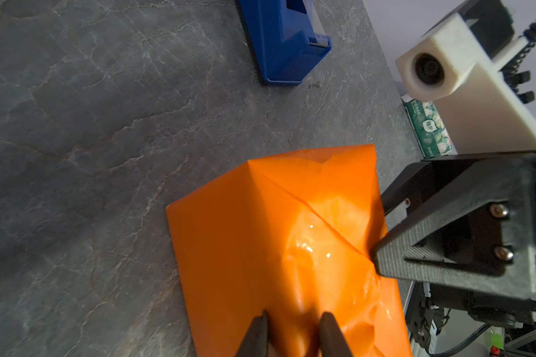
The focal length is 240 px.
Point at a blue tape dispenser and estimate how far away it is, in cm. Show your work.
Position in the image: (282, 34)
Endpoints: (251, 40), (317, 18)
Size in pixels = sqrt((317 - 251)^2 + (40 - 18)^2) = 70 px
Actual size ≈ 7.1 cm
Depth = focal length * actual size / size in pixels = 240 * 7.1 / 70 = 24.3 cm
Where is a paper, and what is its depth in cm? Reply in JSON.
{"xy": [275, 235], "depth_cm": 8.9}
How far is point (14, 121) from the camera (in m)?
0.139
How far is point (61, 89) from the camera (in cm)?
15.5
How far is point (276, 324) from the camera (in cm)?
9.0
